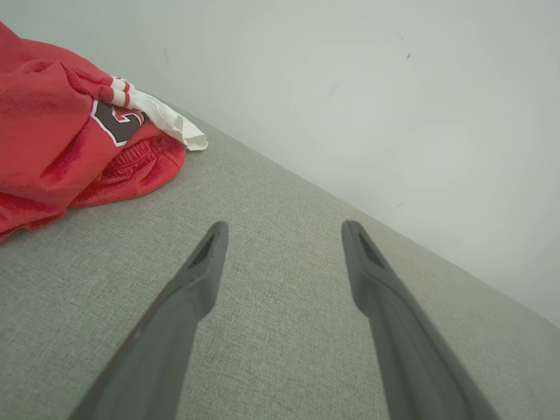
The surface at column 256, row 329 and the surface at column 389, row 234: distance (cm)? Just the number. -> 33.6
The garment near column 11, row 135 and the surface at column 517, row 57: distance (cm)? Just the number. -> 70.0
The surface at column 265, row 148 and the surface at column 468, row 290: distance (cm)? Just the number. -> 47.0
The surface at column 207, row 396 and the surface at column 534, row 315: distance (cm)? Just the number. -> 70.5
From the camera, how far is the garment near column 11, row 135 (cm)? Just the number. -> 15.9
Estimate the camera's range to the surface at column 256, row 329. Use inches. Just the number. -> 8.6
